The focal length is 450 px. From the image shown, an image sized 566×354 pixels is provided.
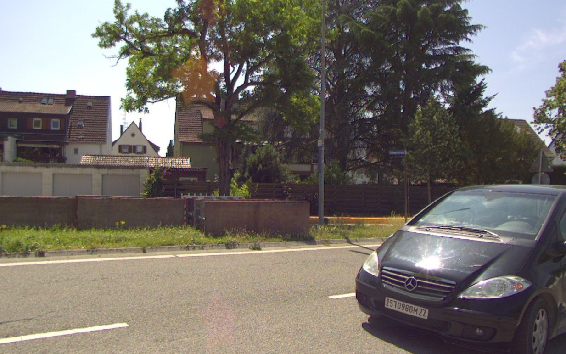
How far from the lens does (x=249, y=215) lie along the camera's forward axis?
11.9m

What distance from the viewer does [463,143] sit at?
31659 mm

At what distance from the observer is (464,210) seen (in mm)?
6474

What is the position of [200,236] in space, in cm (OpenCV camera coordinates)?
(-192, 133, 1034)

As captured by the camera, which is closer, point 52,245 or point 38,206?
point 52,245

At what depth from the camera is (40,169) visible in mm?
26060

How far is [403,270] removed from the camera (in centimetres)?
464

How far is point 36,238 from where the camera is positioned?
28.3 feet

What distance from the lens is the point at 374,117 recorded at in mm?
32592

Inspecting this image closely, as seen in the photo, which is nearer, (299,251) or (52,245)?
(52,245)

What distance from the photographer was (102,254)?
8.15 meters

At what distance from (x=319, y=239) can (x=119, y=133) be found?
66571 millimetres

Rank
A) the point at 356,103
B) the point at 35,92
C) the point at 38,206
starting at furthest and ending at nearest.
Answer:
the point at 35,92 → the point at 356,103 → the point at 38,206

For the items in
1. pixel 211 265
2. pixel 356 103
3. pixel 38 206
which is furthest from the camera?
pixel 356 103

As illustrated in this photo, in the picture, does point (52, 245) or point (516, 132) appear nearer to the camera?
point (52, 245)

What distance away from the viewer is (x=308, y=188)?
88.4 feet

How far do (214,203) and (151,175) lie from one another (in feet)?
41.7

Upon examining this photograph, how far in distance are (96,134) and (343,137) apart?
2717cm

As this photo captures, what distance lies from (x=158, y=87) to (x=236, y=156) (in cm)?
2609

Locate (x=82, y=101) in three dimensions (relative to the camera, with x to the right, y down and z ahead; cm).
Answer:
(-2232, -809, 4812)

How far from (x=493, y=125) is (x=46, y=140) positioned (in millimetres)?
37951

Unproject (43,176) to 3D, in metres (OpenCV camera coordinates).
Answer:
(-14.70, -0.08, 26.14)

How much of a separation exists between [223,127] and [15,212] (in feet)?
36.7
